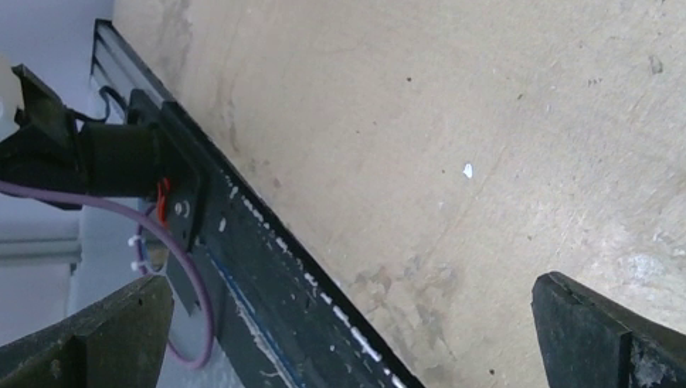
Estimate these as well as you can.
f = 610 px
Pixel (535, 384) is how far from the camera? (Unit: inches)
about 8.6 inches
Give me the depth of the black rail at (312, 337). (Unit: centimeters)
about 34.4 centimeters
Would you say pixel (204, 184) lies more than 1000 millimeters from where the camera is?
no
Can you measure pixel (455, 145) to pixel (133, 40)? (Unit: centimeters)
about 48.4 centimeters
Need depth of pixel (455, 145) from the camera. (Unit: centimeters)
about 25.3 centimeters
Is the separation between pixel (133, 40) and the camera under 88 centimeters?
yes
